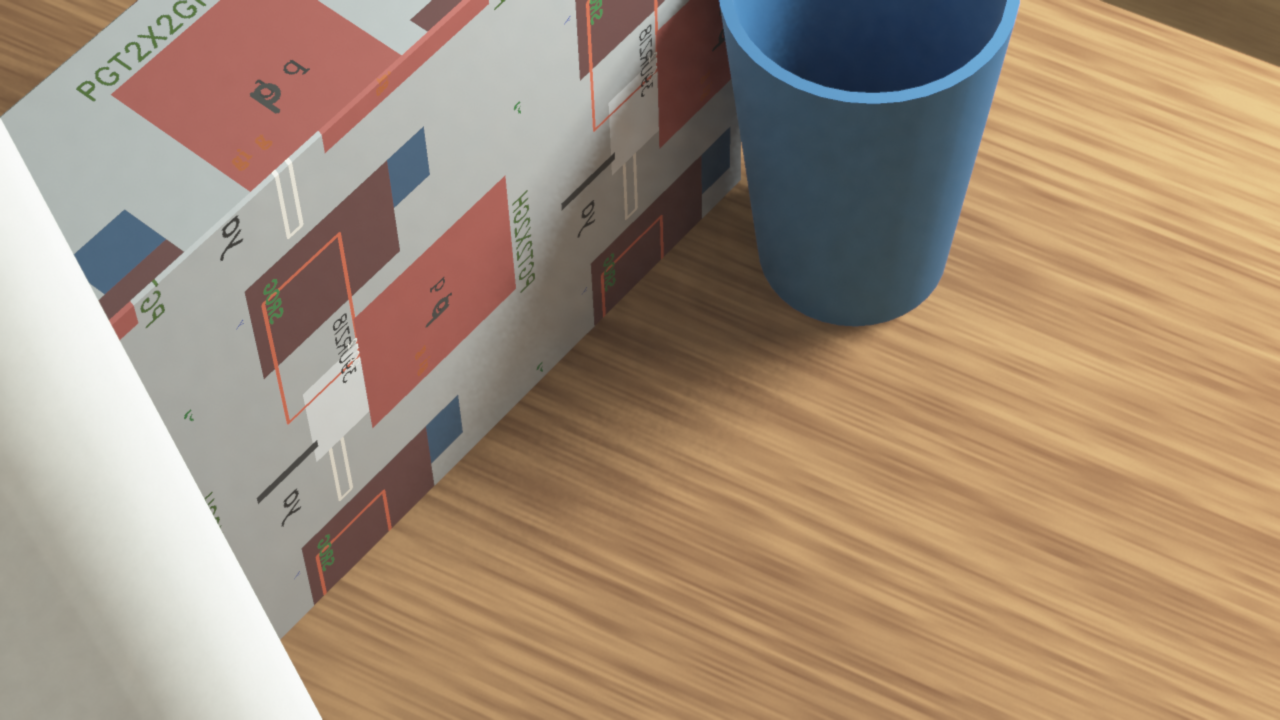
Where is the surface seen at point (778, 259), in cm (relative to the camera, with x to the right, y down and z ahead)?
(3.5, -2.5, 77.6)

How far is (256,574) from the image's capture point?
0.711 m

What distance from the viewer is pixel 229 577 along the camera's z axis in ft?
1.239

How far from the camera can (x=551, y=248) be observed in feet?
2.437

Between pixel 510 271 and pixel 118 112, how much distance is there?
0.428 ft

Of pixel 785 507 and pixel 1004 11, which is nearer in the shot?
pixel 1004 11

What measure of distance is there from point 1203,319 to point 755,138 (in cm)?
13.4

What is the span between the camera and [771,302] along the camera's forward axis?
0.793 m

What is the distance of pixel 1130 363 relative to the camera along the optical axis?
2.559 ft

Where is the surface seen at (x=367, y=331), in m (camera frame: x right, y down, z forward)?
(-0.061, -0.006, 0.689)

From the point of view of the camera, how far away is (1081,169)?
2.671 feet

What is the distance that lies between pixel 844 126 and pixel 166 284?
0.570ft

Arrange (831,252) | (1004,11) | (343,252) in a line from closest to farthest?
(343,252), (1004,11), (831,252)

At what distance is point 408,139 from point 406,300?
52 mm

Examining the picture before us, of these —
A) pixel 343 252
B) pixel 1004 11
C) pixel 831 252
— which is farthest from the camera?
pixel 831 252

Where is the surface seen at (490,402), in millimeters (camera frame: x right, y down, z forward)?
(-37, 10, 763)

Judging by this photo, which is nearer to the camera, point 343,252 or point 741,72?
point 343,252

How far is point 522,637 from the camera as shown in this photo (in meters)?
0.740

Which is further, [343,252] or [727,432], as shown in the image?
[727,432]

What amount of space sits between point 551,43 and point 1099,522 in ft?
0.607

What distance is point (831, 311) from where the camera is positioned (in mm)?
783

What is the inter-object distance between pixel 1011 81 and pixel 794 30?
9.2cm

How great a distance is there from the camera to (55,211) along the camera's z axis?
0.615 m
